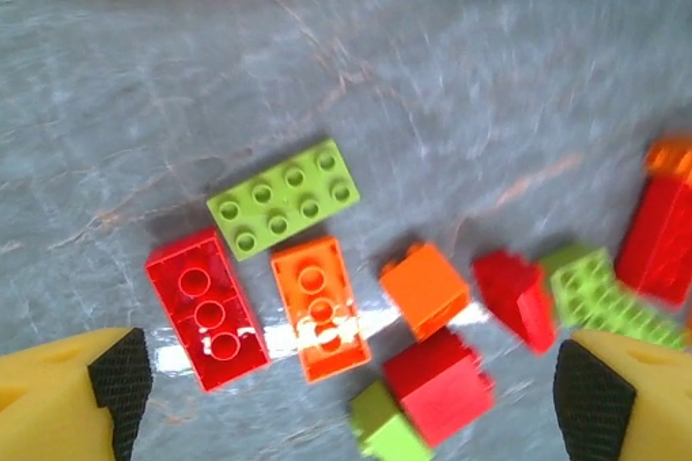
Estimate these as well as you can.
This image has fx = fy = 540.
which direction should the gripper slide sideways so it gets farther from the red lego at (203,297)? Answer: Right.
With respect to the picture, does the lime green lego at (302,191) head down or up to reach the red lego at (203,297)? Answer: Down.
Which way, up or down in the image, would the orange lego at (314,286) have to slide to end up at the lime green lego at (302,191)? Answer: Up.
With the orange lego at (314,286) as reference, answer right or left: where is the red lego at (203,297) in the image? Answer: Left.
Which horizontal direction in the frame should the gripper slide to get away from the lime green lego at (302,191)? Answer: Right.
